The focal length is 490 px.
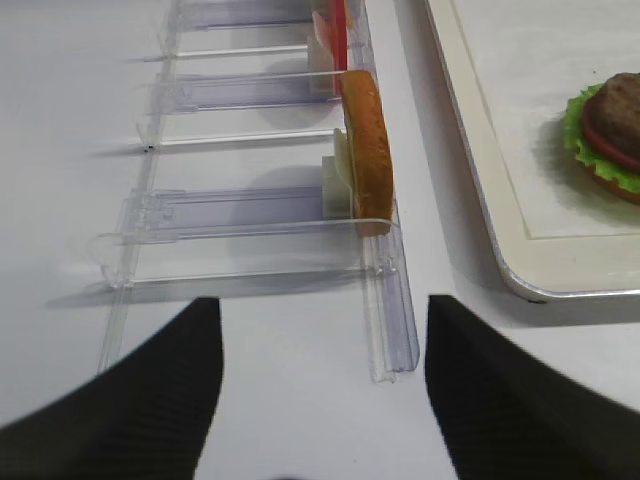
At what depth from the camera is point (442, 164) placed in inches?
14.25

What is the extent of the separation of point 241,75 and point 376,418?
0.978 ft

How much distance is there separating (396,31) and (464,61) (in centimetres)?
7.2

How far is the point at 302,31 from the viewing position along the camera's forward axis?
17.94 inches

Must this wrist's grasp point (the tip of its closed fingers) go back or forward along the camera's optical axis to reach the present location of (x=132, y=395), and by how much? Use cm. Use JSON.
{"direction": "back", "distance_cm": 4.6}

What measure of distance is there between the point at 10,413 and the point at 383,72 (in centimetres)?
35.6

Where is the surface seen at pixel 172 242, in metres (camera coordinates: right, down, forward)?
(-0.100, 0.017, 0.331)

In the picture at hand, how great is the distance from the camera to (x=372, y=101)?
0.259m

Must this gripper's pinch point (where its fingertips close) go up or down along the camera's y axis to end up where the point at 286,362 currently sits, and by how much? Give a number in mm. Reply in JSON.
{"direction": "down", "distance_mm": 56}

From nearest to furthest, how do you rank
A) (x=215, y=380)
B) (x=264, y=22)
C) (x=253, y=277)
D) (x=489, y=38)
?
(x=215, y=380) < (x=253, y=277) < (x=489, y=38) < (x=264, y=22)

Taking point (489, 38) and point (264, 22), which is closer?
point (489, 38)

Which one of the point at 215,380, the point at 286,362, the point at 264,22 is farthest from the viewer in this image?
the point at 264,22

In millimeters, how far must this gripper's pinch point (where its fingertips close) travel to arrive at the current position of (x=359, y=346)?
174

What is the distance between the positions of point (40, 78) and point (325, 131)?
10.20 inches

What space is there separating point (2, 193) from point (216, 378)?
12.94 inches

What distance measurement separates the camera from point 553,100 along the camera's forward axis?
15.33 inches

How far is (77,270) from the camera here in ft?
1.057

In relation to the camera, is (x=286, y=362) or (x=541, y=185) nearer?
(x=286, y=362)

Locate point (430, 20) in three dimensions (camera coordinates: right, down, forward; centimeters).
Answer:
(9.7, -17.4, 43.6)

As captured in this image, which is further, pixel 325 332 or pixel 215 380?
pixel 325 332

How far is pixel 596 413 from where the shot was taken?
6.8 centimetres

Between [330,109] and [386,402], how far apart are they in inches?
9.07

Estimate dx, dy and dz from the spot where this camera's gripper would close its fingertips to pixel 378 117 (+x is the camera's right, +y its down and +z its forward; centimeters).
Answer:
(2.9, -8.0, 13.4)

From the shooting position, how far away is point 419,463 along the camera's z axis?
0.251 m

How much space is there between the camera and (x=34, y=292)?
0.314m

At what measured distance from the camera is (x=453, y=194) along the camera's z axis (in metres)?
0.346

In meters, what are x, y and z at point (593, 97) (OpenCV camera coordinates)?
(0.189, -0.083, 0.344)
